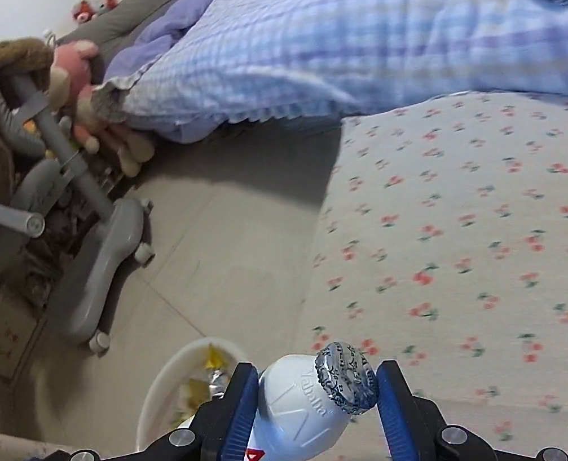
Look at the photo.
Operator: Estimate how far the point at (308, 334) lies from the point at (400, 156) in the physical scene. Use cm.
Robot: Around 19.2 cm, point to point.
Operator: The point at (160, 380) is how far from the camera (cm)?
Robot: Roughly 32.9 cm.
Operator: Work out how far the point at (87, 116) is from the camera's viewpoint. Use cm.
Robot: 126.4 cm from the camera.
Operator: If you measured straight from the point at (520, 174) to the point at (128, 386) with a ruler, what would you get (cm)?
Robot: Around 94.4 cm.
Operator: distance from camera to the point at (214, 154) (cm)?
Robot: The depth is 130.1 cm.
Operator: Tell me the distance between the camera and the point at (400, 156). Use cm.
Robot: It's roughly 32.4 cm from the lens.
